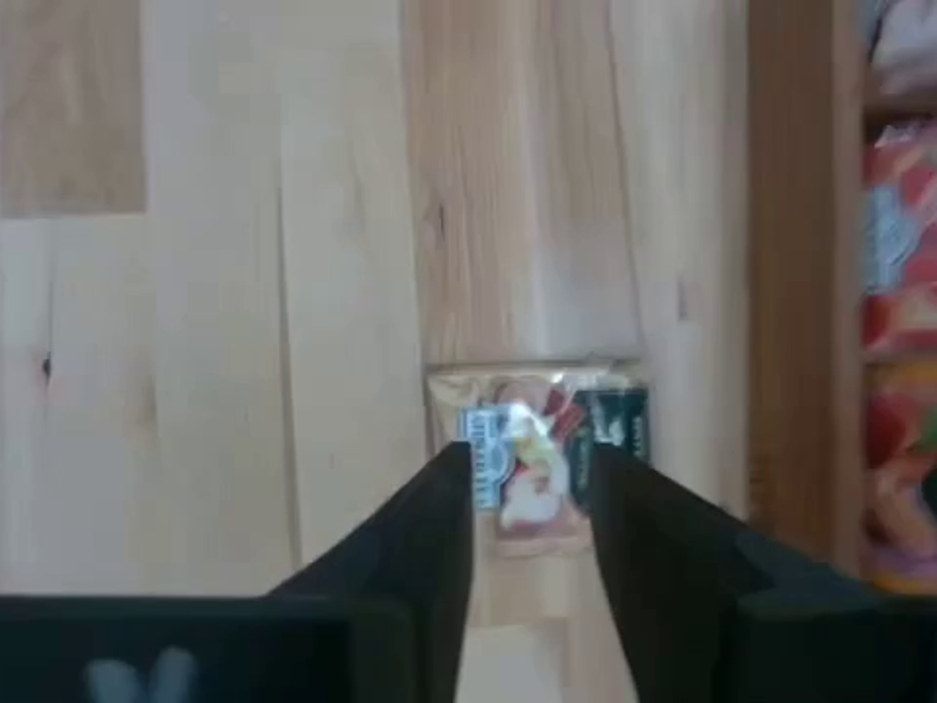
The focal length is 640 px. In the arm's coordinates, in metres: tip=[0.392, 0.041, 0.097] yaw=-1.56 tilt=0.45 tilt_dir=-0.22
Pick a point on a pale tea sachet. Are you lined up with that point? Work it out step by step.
Pale tea sachet: at (539, 422)
Spot straight below the gripper: (467, 436)
Gap right in the picture ~ 0.024 m
Gap up in the picture ~ 0.004 m
Picture right, in the arm's axes = (cos(yaw), sin(yaw)) = (cos(-1.56), sin(-1.56)) = (0.011, -1.000)
Picture up, in the arm's axes = (-sin(yaw), cos(yaw)) = (1.000, 0.011)
Move = gap right * picture right + gap up * picture up = 0.024 * (0.011, -1.000) + 0.004 * (1.000, 0.011) = (0.004, -0.024) m
Goal = tip + move = (0.392, 0.041) + (0.004, -0.024) = (0.396, 0.017) m
Distance to move = sqrt(0.004**2 + (-0.024)**2) = 0.024 m
Lined up (within 0.02 m)? 0.024 >= 0.02, so no
